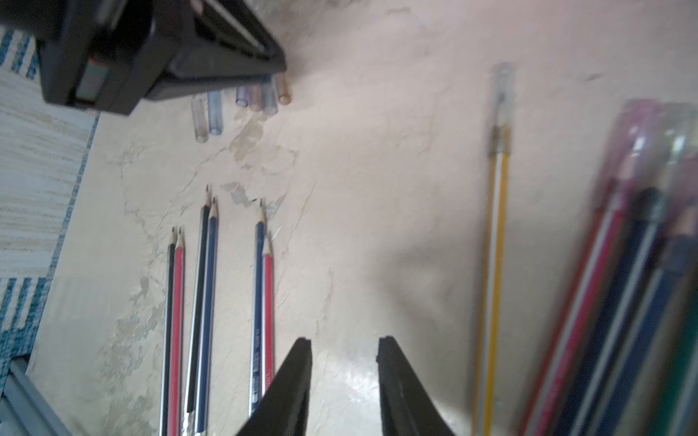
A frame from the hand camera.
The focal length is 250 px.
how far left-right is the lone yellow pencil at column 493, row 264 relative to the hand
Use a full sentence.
In the left-right direction, the lone yellow pencil at column 493, row 264 is displaced from the claw by 0.071 meters right.
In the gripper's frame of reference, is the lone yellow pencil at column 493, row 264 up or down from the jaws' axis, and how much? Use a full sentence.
Measured in the wrist cam image, the lone yellow pencil at column 493, row 264's vertical distance from the end effector's aim line is 0.015 meters up.
